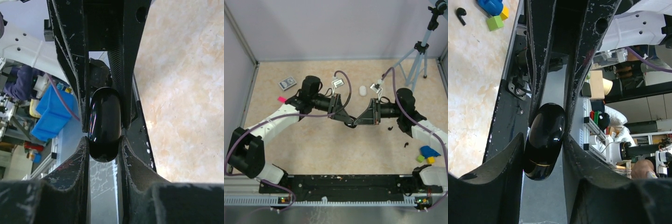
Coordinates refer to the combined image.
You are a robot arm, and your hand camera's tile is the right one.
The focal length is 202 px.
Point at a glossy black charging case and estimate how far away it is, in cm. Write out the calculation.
Position in the image: (546, 133)
Endpoints: (535, 180), (553, 103)
Size in pixels = √((553 − 535)² + (180 − 103)²) = 79 px
Actual size ≈ 5.3 cm
Distance = focal length × actual size / size in pixels = 202 × 5.3 / 79 = 13.6 cm
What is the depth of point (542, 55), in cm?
13.4
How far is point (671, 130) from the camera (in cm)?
396.0
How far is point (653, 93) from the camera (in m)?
4.149
